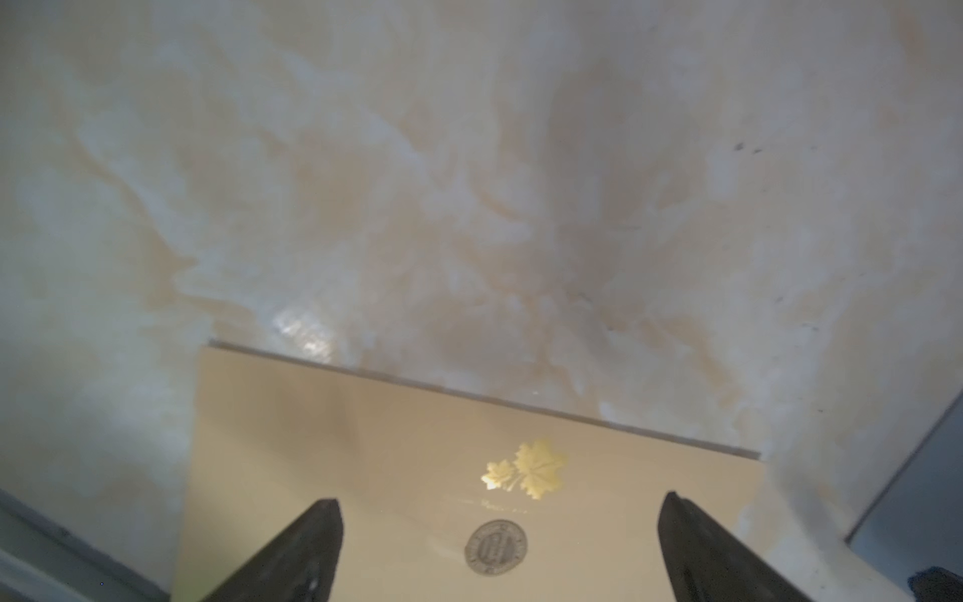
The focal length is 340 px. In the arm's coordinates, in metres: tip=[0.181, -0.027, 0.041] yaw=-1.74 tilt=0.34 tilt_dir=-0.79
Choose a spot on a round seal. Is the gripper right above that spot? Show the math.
Round seal: pixel (495, 547)
Spot straight below the gripper: (476, 445)
Offset right in the image ≈ 0.007 m
Offset up in the image ≈ -0.042 m
Image right, in the arm's axes = (cos(yaw), sin(yaw)) = (cos(-1.74), sin(-1.74)) = (-0.168, -0.986)
Image up, in the arm's axes = (-sin(yaw), cos(yaw)) = (0.986, -0.168)
Move = offset right * image right + offset up * image up = 0.007 * (-0.168, -0.986) + (-0.042) * (0.986, -0.168) = (-0.043, 0.000) m
Target = tip + move = (0.181, -0.027) + (-0.043, 0.000) = (0.138, -0.027) m
Distance to move = sqrt((-0.043)^2 + 0.000^2) = 0.043 m
Lined up (within 0.02 m)? 0.043 >= 0.02, so no
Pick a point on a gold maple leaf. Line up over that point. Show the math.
Gold maple leaf: pixel (525, 467)
Spot straight below the gripper: (476, 445)
Offset right in the image ≈ 0.020 m
Offset up in the image ≈ -0.011 m
Image right, in the arm's axes = (cos(yaw), sin(yaw)) = (cos(-1.74), sin(-1.74)) = (-0.168, -0.986)
Image up, in the arm's axes = (-sin(yaw), cos(yaw)) = (0.986, -0.168)
Move = offset right * image right + offset up * image up = 0.020 * (-0.168, -0.986) + (-0.011) * (0.986, -0.168) = (-0.014, -0.018) m
Target = tip + move = (0.181, -0.027) + (-0.014, -0.018) = (0.167, -0.045) m
Distance to move = sqrt((-0.014)^2 + (-0.018)^2) = 0.023 m
Lined up before moving (within 0.02 m)? 0.023 >= 0.02, so no
